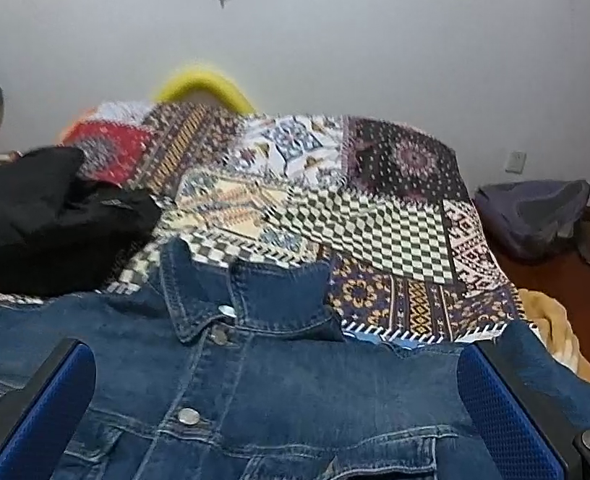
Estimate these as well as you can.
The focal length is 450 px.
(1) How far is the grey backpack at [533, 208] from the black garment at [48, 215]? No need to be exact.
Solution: The distance of the grey backpack at [533, 208] from the black garment at [48, 215] is about 1.49 m.
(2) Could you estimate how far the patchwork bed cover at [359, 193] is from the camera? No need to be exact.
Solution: The camera sees the patchwork bed cover at [359, 193] at a depth of 0.73 m.
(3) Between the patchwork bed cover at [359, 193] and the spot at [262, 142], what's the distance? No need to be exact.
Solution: The spot at [262, 142] lies at a distance from the patchwork bed cover at [359, 193] of about 0.19 m.
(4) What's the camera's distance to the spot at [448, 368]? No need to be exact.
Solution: From where the picture was taken, the spot at [448, 368] is about 0.36 m away.
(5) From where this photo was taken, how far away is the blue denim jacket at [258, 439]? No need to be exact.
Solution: The blue denim jacket at [258, 439] has a depth from the camera of 0.32 m.
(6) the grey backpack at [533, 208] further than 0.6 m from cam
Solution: Yep.
